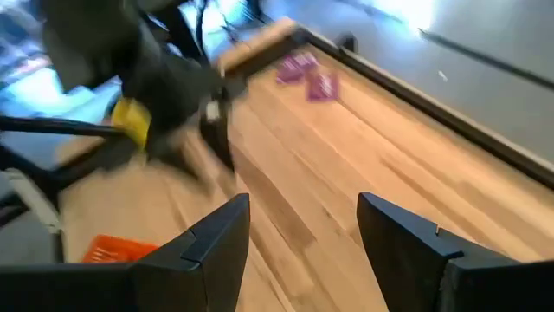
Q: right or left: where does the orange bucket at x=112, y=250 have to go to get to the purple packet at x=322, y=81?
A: right
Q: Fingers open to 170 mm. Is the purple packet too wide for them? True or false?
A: False
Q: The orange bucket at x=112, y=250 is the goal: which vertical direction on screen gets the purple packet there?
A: down
